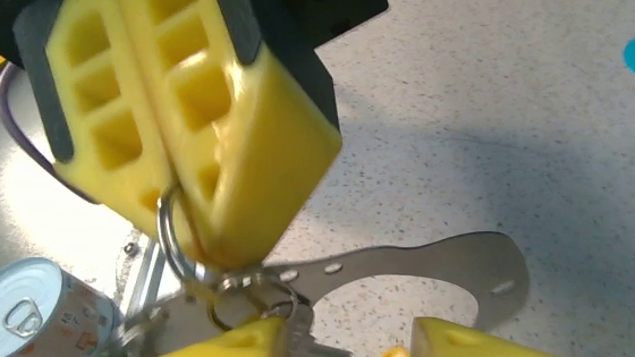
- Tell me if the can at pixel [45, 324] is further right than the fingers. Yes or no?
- no
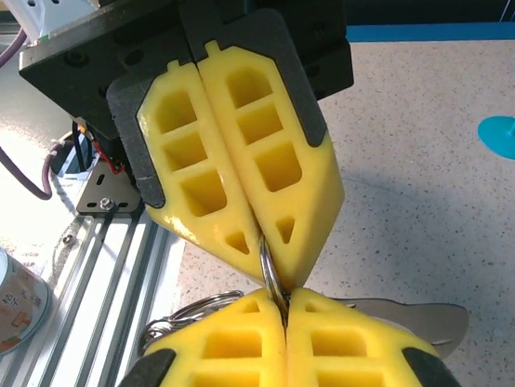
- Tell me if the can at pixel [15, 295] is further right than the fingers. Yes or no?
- no
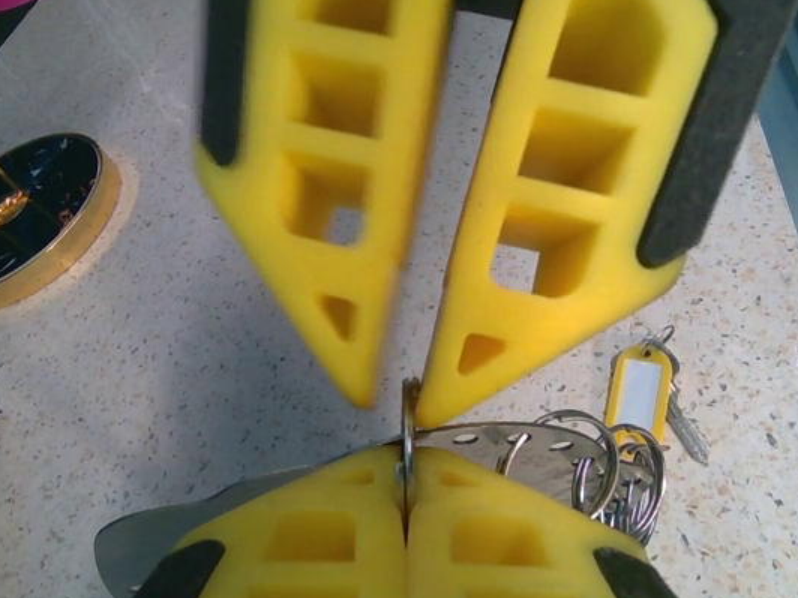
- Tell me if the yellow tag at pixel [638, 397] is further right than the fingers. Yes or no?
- yes
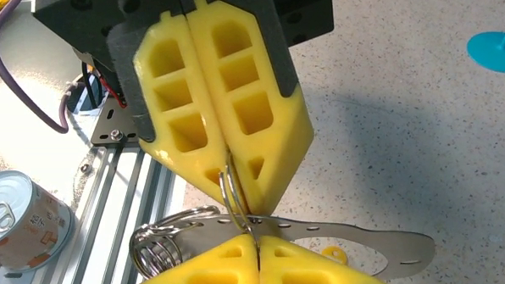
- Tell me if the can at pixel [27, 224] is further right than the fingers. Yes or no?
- no
